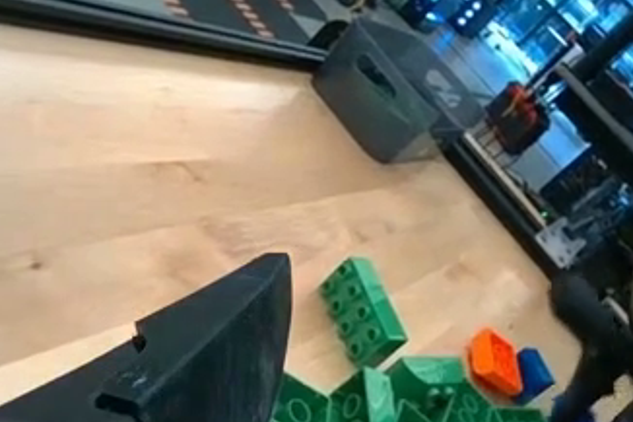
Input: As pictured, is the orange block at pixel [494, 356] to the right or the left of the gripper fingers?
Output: right
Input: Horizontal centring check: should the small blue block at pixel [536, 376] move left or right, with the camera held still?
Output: left
